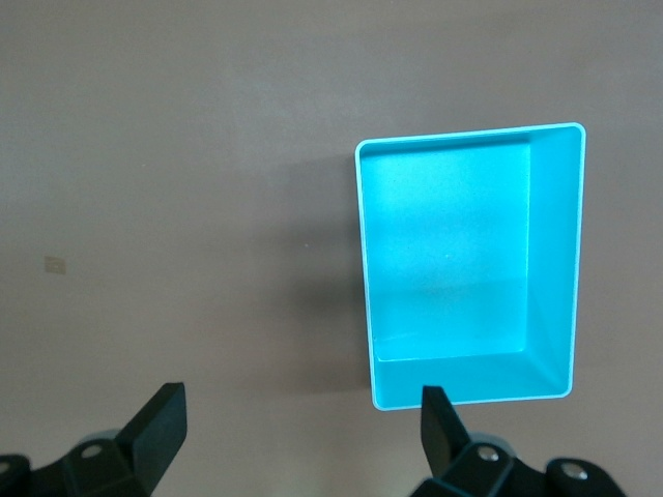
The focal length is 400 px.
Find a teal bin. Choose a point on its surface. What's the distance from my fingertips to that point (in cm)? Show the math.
Where the fingertips would meet: pixel (307, 396), depth: about 16.4 cm
Teal bin: pixel (549, 249), depth: about 48.9 cm
Ahead = object depth - fingertip depth = 48.9 - 16.4 = 32.5 cm
Right of the fingertips: about 27.5 cm
Down from the fingertips: about -6.1 cm
Distance = sqrt(ahead^2 + right^2 + down^2) = sqrt(32.5^2 + 27.5^2 + (-6.1)^2) = 43.0 cm
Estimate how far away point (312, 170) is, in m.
0.525
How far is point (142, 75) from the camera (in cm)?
50.2
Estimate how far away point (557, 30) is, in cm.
48.5
